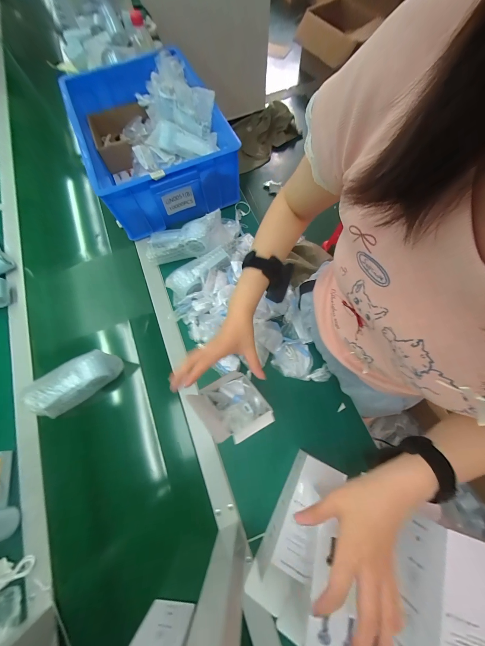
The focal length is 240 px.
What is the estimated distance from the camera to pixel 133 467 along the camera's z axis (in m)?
0.711

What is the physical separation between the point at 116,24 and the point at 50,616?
1492 mm

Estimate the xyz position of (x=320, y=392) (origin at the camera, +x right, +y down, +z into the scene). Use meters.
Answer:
(0.167, 0.150, 0.513)

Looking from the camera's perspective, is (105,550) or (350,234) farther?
(105,550)

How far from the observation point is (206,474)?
0.470 meters

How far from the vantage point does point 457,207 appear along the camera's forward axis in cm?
13.9

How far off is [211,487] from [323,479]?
0.705 ft

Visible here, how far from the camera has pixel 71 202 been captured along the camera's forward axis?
3.319ft

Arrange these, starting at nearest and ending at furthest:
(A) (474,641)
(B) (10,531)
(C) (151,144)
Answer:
(A) (474,641) → (B) (10,531) → (C) (151,144)

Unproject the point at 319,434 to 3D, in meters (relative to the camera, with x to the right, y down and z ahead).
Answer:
(0.156, 0.227, 0.489)

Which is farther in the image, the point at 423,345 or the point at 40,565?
the point at 40,565

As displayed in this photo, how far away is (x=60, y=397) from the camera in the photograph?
489 mm

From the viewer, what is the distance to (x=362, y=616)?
21.2 centimetres

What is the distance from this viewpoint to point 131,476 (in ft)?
2.273

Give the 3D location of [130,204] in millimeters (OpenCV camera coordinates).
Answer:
(-261, -279, 560)

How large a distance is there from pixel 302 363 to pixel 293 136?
2.122m

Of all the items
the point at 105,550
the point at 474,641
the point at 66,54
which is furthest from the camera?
the point at 66,54

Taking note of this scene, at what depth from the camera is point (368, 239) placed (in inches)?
8.02

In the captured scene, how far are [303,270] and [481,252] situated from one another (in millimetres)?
1159

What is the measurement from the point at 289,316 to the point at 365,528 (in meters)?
0.381

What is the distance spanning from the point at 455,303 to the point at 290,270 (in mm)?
284

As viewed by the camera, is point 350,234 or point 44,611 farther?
point 44,611

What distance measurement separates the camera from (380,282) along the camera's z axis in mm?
211
